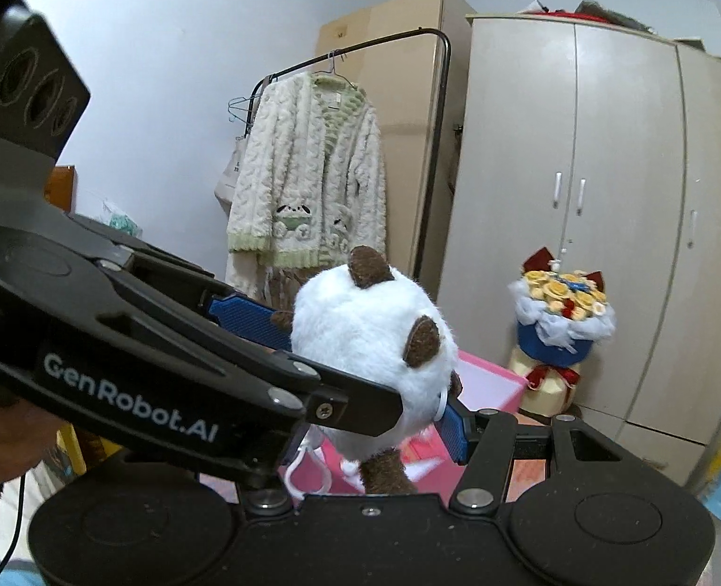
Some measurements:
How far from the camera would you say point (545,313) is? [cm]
That's 67.1 centimetres.
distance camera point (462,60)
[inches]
46.8 inches or so.
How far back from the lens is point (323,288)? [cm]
I'd estimate 12.9 centimetres.
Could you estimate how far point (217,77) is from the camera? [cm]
Looks like 127.0 centimetres.
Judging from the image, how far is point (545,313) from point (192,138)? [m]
It comes to 1.469 metres.
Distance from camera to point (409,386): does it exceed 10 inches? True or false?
False.
